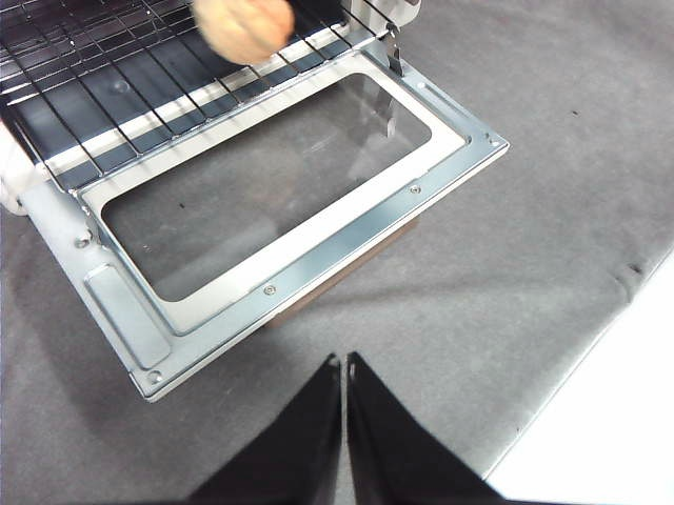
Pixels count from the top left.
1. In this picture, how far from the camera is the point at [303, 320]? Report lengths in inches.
12.4
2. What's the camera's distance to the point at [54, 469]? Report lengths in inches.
10.4
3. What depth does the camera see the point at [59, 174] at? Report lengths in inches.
12.1
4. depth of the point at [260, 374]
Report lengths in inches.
11.7
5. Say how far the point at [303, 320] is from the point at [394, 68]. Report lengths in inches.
8.4
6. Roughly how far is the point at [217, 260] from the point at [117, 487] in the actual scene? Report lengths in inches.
5.8
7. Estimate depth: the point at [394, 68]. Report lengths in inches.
15.1
